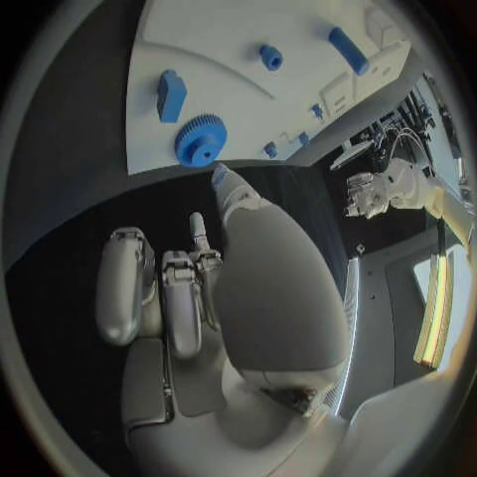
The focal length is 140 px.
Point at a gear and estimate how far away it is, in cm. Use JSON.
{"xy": [201, 139], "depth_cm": 11.9}
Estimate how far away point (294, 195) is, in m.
1.190
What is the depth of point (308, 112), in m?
0.171
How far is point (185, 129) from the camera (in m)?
0.108
